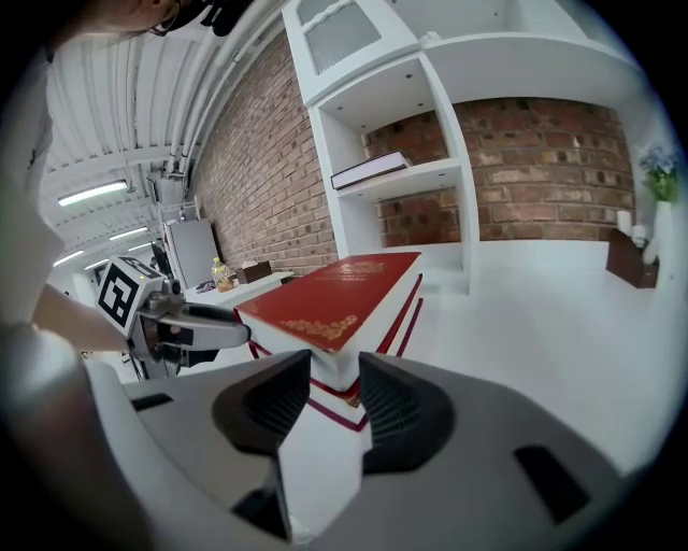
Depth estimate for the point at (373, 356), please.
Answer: Roughly 9.6 cm.
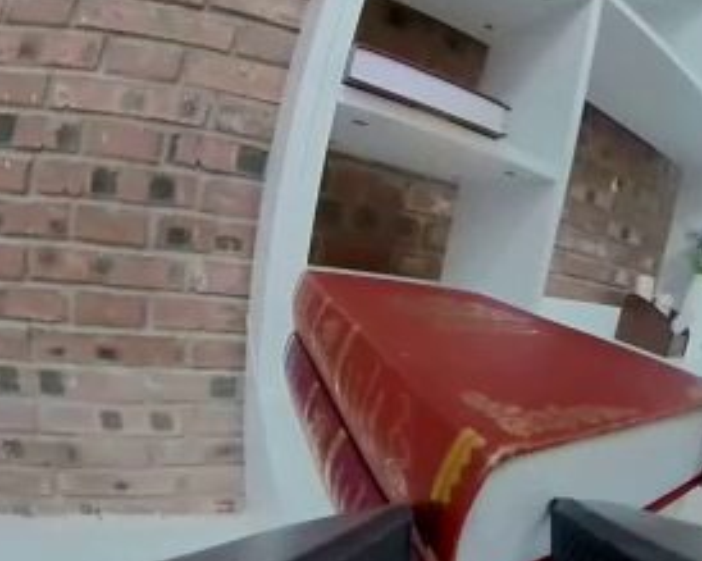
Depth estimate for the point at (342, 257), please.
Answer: Roughly 65.6 cm.
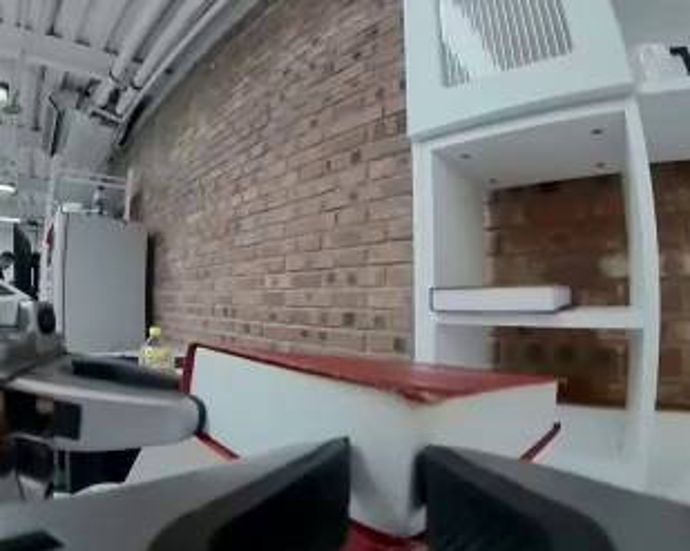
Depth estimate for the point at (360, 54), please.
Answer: Roughly 95.2 cm.
